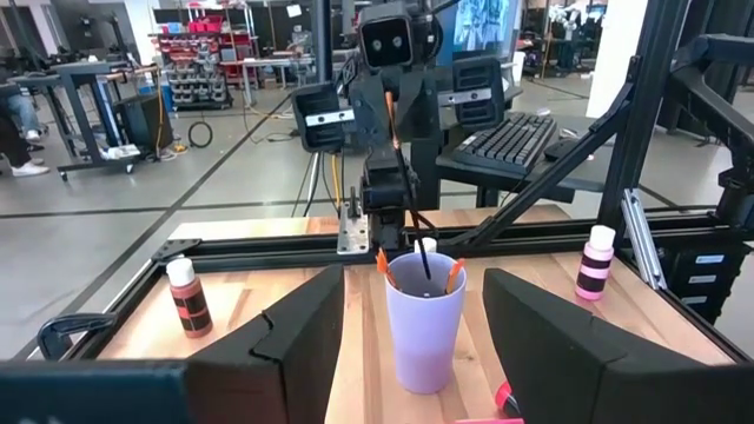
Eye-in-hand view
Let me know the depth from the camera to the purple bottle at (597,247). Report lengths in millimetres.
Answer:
483 mm
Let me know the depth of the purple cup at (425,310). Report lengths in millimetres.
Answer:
341 mm
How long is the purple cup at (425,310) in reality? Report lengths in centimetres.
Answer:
11.9 cm
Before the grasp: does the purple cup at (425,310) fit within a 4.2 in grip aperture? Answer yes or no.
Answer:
yes
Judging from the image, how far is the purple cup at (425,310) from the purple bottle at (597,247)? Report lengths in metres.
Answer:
0.280 m
